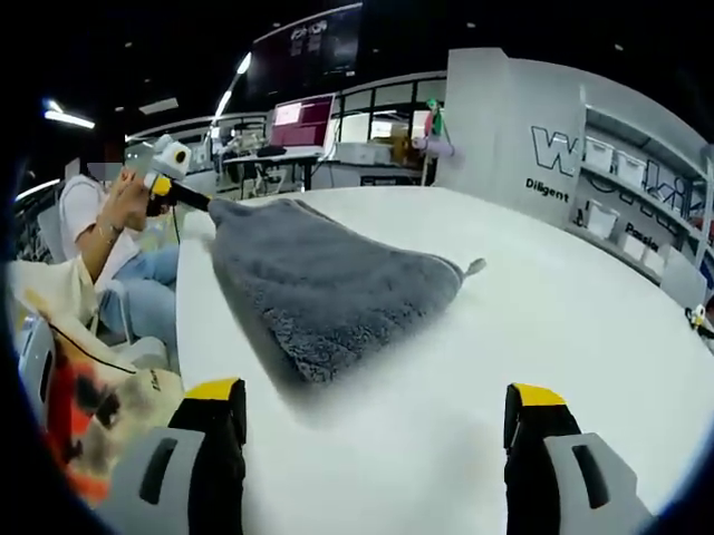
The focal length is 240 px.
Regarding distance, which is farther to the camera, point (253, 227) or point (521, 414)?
point (253, 227)

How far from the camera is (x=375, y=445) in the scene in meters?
0.108

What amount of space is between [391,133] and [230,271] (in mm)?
4476

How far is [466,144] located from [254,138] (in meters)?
3.708

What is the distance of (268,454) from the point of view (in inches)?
3.65

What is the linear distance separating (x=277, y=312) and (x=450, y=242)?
341mm

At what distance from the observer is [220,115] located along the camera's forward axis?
396.1cm

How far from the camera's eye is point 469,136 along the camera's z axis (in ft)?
7.226

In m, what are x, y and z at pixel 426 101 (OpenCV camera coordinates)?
(0.905, -2.907, 3.014)

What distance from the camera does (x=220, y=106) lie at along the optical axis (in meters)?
3.782

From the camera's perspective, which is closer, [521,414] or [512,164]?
[521,414]

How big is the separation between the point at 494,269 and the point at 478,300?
110 millimetres

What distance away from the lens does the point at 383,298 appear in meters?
0.165

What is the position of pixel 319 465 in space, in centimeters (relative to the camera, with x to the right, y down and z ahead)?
(-2.7, 9.8, 9.3)

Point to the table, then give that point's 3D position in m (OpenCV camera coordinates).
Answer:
(536, 312), at (0.195, 0.041, 0.230)

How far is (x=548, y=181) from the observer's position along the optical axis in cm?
183.6

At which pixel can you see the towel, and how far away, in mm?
(324, 284), 180 mm

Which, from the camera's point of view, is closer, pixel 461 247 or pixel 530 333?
pixel 530 333

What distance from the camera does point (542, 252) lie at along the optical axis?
0.438m
